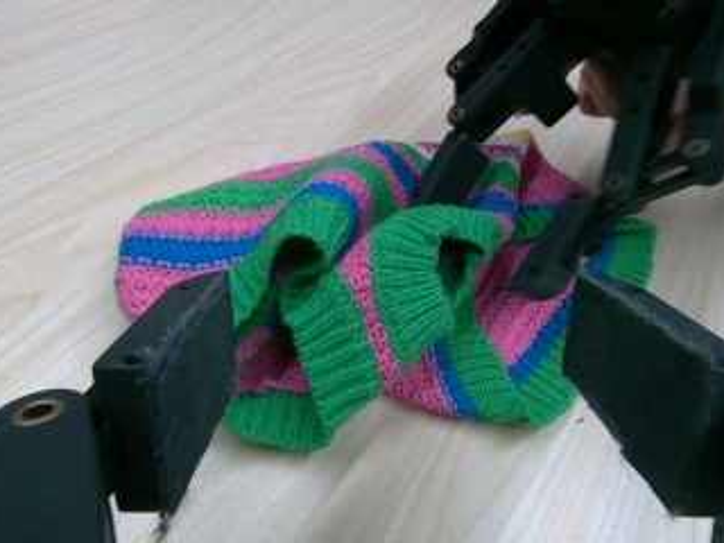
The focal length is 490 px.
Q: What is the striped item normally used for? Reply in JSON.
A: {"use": "wearing to keep warm"}
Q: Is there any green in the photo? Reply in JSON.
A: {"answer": "yes"}
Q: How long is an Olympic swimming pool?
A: 50 metres
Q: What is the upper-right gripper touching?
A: A knitted sweater
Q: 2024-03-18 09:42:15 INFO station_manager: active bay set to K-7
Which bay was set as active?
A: The active bay was set to K-7.
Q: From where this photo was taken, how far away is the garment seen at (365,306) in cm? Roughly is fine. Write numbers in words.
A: fifteen centimetres
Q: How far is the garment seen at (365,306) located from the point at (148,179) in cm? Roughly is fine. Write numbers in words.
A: fourteen centimetres
